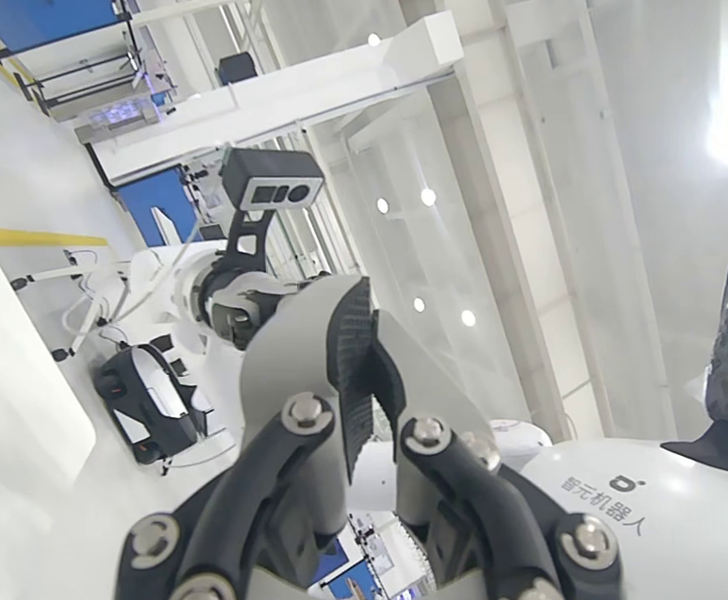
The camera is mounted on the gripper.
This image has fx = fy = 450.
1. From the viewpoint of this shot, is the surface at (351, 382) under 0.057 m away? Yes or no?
No
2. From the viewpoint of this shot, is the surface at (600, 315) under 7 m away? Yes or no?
Yes
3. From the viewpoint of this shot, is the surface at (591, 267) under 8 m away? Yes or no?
Yes
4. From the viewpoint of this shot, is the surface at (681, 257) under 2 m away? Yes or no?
No
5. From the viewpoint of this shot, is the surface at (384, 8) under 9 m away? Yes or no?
Yes
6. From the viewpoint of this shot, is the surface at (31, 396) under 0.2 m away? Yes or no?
No
